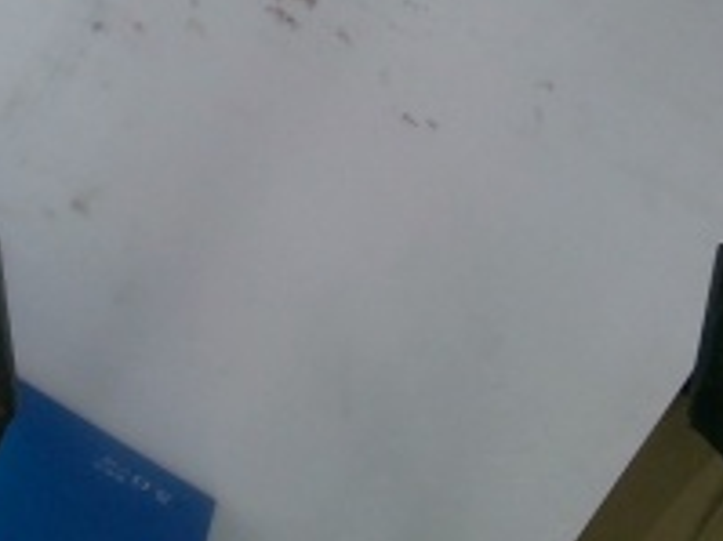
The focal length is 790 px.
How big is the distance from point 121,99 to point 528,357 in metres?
0.205

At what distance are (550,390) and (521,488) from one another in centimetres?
4.4

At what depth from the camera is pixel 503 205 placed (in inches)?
13.53

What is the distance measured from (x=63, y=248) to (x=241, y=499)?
13.2cm

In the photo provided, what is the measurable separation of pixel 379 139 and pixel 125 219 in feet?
0.371

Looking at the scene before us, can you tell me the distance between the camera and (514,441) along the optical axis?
352mm

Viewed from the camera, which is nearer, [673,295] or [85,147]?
[85,147]

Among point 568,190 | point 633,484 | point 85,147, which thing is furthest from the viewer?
point 633,484

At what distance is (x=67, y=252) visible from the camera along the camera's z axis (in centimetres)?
32.5

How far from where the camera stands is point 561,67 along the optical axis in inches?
13.46

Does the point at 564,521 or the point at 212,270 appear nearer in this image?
the point at 212,270

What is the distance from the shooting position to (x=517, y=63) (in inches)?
13.37

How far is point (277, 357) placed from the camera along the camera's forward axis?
1.109 ft

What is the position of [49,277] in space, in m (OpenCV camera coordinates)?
(-0.133, 0.003, 0.325)

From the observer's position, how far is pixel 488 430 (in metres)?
0.350

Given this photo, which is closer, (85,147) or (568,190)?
(85,147)

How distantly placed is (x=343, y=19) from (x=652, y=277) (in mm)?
172

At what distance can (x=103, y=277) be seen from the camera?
1.073ft

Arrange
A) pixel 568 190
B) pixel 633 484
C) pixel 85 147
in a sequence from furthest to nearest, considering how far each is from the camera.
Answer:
pixel 633 484 > pixel 568 190 > pixel 85 147

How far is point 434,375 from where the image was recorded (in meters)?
0.346

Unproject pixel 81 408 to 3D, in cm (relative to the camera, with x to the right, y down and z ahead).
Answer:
(-12.0, 5.9, 33.1)

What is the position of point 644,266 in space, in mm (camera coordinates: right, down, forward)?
(120, -2, 353)

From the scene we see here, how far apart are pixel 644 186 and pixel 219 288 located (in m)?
0.186
